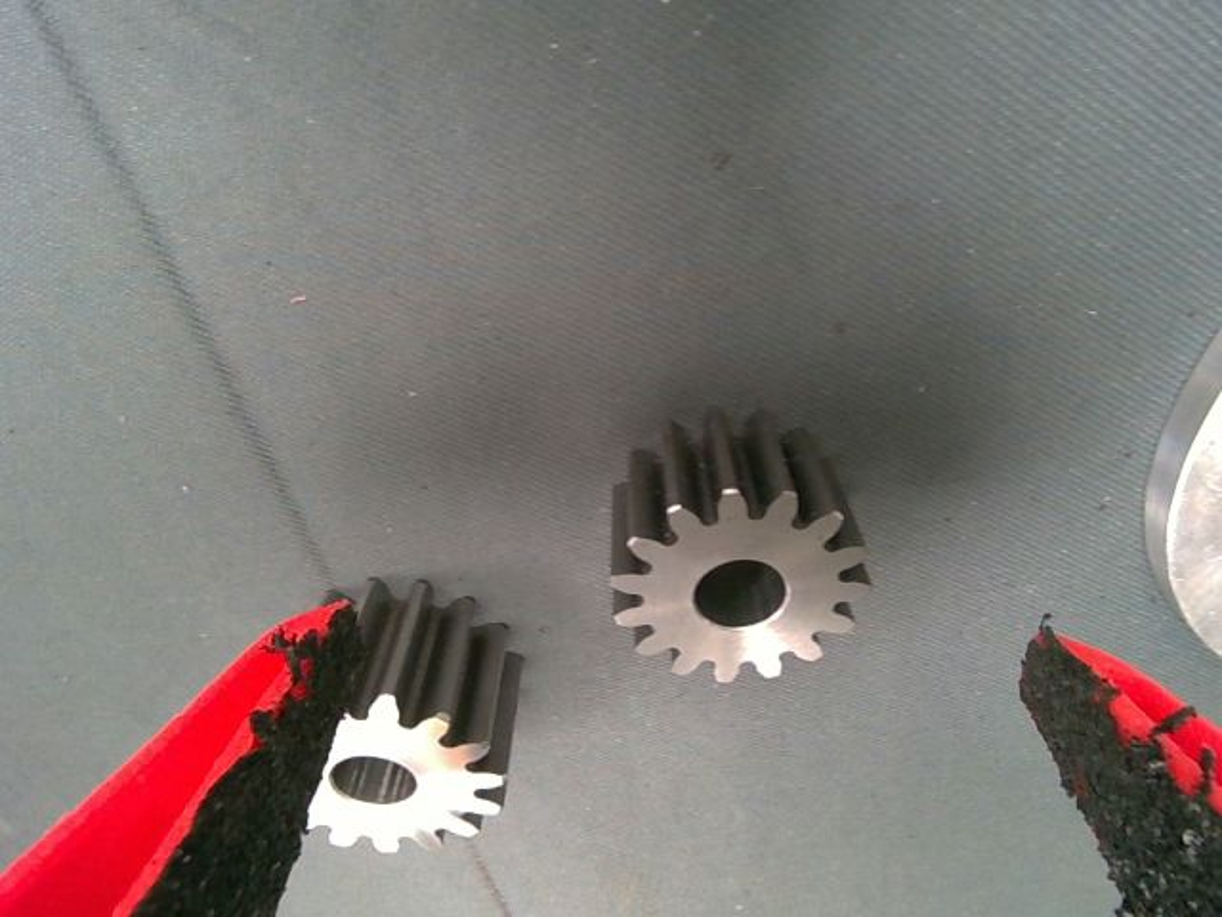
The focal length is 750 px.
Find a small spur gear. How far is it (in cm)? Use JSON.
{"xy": [739, 554], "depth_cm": 11.8}
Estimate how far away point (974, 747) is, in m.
0.192
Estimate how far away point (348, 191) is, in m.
0.110
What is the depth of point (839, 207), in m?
0.114
